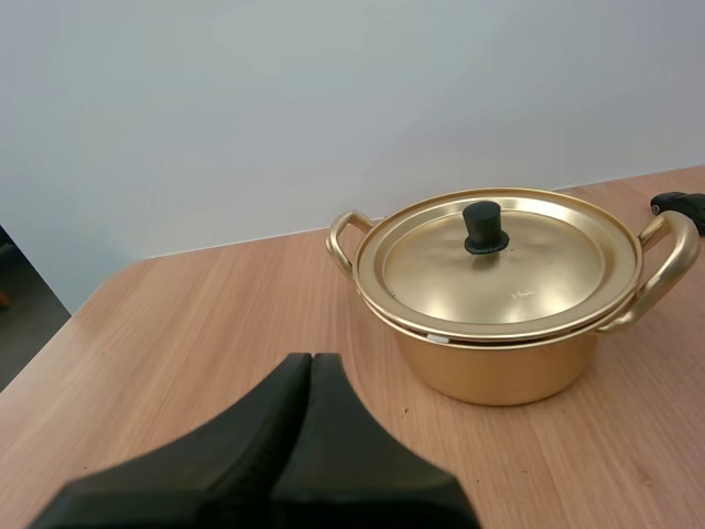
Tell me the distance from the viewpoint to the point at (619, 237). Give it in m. 0.251 m.
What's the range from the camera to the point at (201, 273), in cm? 47.0 cm.
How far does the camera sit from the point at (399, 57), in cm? 40.4 cm.
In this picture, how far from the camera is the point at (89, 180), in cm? 47.3 cm.
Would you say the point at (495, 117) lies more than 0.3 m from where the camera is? Yes.
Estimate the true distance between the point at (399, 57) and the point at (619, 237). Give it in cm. 26.3 cm.
